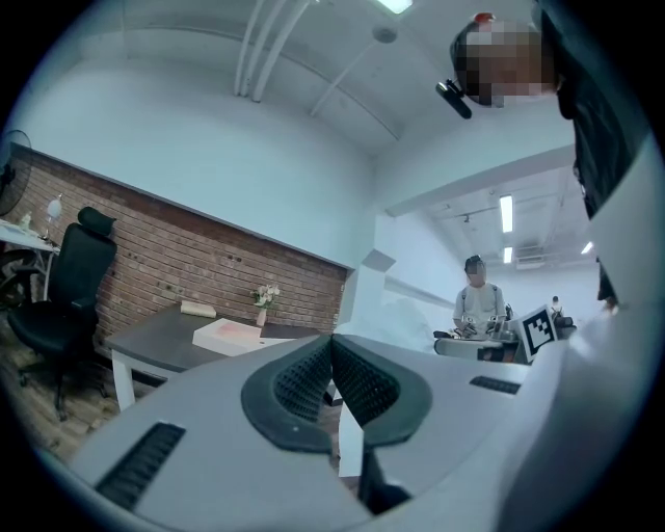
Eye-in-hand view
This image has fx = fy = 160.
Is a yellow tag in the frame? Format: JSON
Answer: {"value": false}
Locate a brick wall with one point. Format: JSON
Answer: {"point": [196, 260]}
